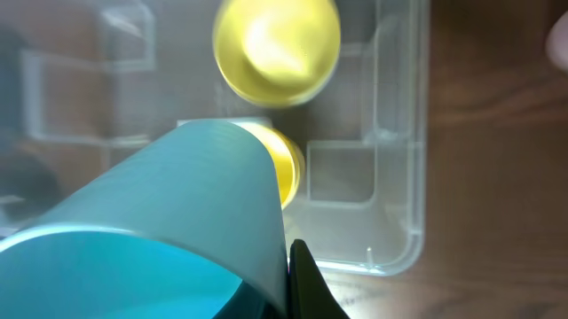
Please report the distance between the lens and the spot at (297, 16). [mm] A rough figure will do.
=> 277 mm.
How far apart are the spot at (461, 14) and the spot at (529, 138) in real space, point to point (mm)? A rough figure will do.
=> 141 mm.
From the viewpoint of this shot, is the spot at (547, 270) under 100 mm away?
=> No.
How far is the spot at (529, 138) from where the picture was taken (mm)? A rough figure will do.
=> 281 mm.
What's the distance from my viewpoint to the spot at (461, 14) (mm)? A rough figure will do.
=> 289 mm.
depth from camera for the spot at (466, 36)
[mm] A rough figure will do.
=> 289 mm.
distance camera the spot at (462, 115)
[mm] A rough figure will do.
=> 294 mm.
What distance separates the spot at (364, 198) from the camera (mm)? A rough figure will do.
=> 320 mm.
